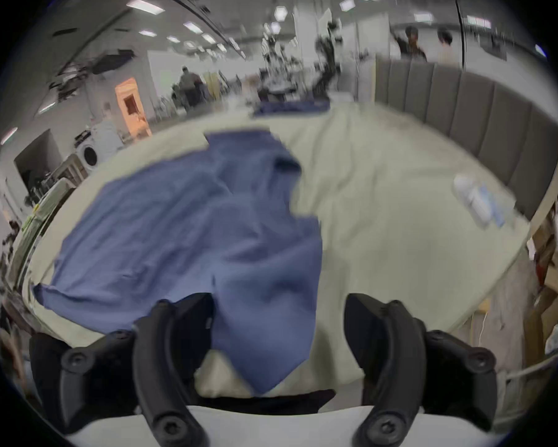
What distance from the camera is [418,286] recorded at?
136 millimetres

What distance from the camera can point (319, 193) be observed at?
0.248m

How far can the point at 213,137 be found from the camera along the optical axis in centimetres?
39.0

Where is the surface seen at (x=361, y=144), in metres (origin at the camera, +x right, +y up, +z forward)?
(0.199, 0.190, 0.366)

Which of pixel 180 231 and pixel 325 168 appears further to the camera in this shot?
pixel 325 168

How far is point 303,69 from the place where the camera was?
2689 mm

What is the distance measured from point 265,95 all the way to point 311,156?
3903mm

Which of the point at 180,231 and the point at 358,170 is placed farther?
the point at 358,170

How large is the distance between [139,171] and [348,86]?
4031 mm

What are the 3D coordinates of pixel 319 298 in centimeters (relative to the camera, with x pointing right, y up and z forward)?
(3.6, -6.7, 14.6)

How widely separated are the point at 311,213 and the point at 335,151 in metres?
0.202

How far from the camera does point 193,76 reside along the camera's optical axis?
4.163 m

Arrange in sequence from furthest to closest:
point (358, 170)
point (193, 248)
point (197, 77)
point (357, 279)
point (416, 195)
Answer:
1. point (197, 77)
2. point (358, 170)
3. point (416, 195)
4. point (193, 248)
5. point (357, 279)

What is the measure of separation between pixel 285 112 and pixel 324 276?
2.244 ft

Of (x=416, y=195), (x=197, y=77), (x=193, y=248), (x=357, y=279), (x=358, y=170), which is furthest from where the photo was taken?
(x=197, y=77)

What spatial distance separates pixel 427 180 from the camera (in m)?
0.255

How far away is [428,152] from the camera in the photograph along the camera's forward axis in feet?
1.119

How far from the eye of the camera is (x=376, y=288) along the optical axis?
14.5 centimetres

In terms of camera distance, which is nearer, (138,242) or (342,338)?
(342,338)

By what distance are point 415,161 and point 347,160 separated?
0.178m

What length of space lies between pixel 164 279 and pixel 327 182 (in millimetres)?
261

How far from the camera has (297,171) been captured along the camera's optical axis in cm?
28.0

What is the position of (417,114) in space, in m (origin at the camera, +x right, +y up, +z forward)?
(0.676, 0.527, 0.569)
